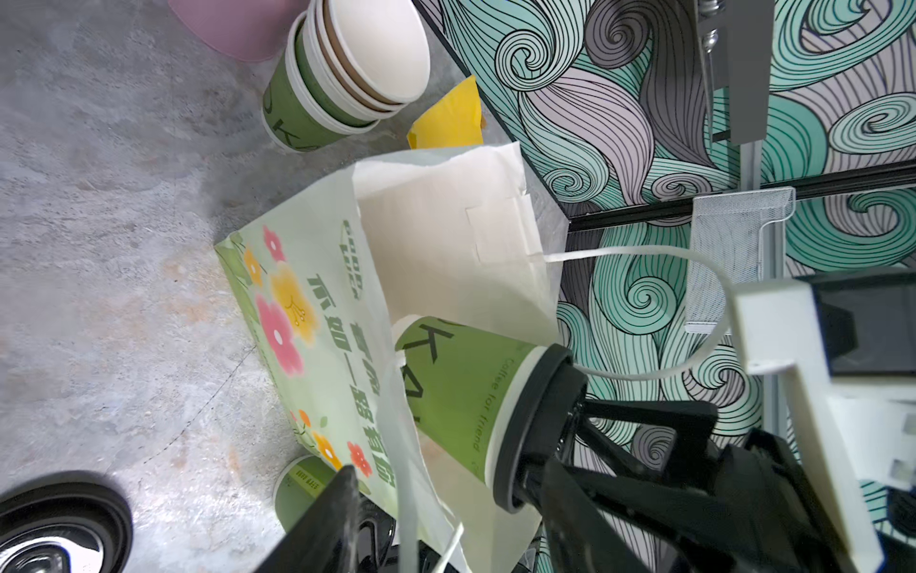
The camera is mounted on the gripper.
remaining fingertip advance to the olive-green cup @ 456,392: 8 cm.
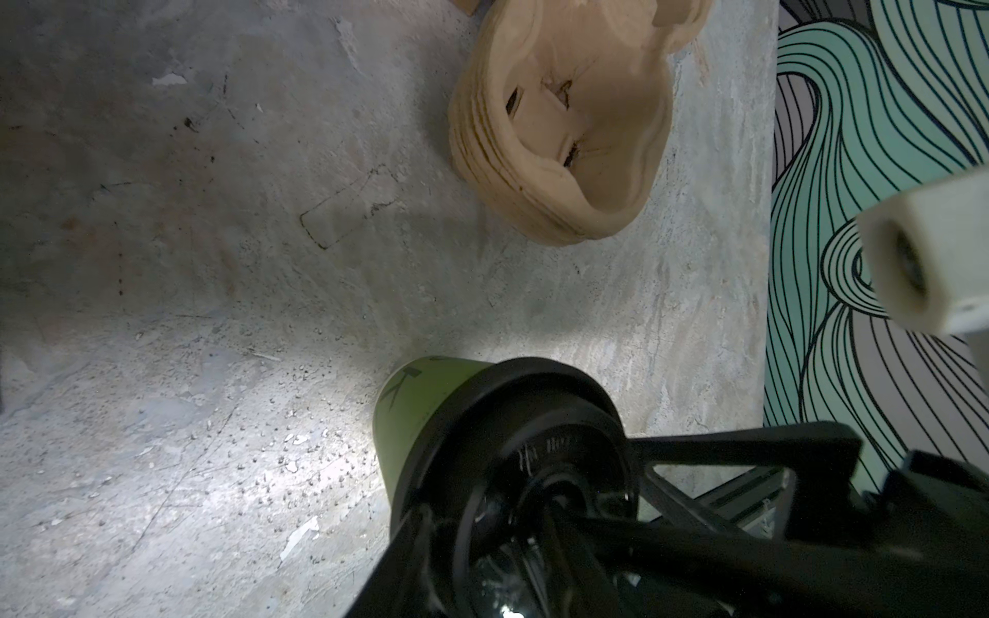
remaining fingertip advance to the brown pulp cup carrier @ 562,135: 16 cm.
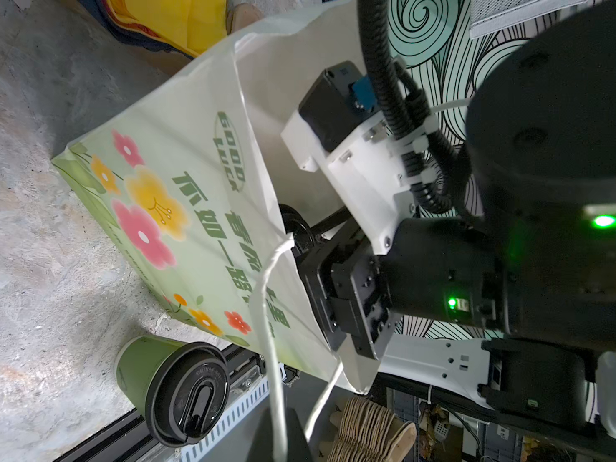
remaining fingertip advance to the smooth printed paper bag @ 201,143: 8 cm.
